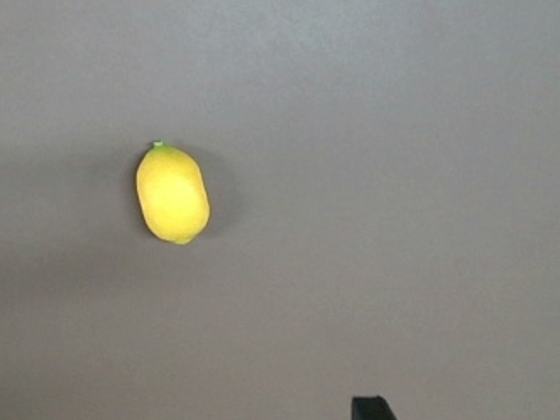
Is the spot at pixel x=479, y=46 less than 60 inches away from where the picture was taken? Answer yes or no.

yes

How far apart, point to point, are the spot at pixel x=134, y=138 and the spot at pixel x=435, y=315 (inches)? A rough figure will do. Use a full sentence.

A straight line from the spot at pixel x=134, y=138 to the spot at pixel x=435, y=315 would be 13 inches long.

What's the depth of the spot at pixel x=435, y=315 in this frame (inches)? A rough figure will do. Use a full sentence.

Seen from the camera, the spot at pixel x=435, y=315 lies at a depth of 26 inches.

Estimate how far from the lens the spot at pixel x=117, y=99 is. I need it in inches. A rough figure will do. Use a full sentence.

The estimated depth of the spot at pixel x=117, y=99 from the camera is 23 inches.

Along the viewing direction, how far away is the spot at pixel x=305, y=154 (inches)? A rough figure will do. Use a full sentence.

The spot at pixel x=305, y=154 is at a depth of 24 inches.

